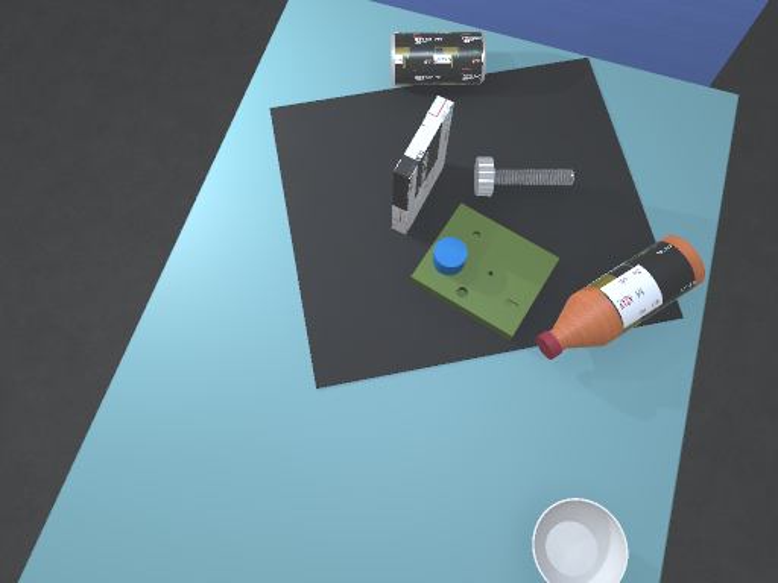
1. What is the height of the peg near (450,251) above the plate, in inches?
Approximately 1.0 in.
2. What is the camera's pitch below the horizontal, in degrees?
Approximately 69 deg.
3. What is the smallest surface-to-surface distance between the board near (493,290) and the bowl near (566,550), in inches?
Approximately 7.4 in.
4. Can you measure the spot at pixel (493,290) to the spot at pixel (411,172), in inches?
Approximately 7.1 in.
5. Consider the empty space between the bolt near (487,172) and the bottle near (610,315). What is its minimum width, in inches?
Approximately 4.7 in.
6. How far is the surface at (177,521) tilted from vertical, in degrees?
Approximately 90 deg.
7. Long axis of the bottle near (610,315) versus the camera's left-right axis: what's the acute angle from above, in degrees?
Approximately 32 deg.
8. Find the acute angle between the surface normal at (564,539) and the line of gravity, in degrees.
Approximately 0 deg.
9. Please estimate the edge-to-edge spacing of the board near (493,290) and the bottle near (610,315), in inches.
Approximately 1.0 in.
